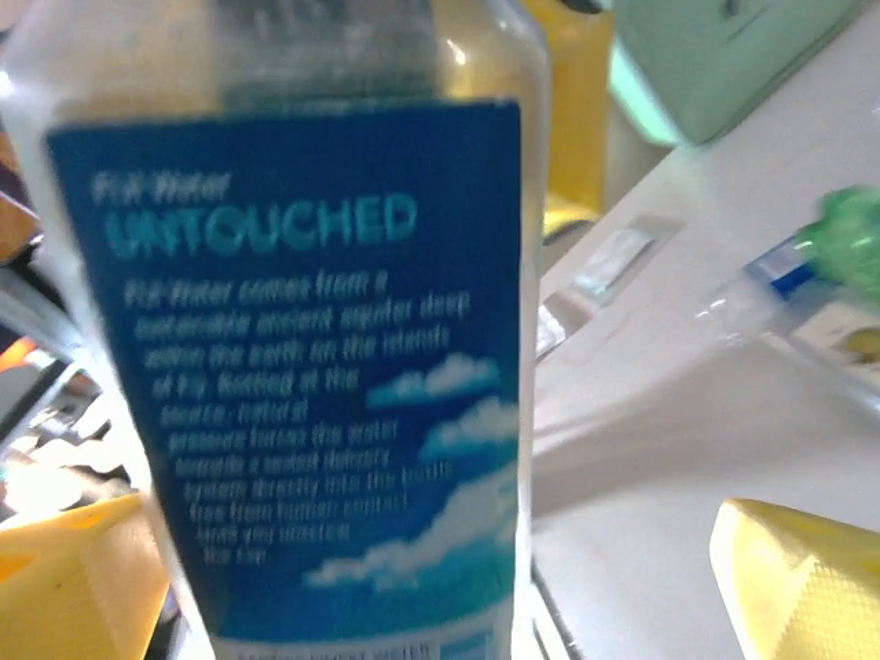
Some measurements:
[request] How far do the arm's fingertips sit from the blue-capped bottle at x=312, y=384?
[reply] Around 5 cm, I'd say.
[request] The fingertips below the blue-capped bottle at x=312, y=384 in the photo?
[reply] Yes.
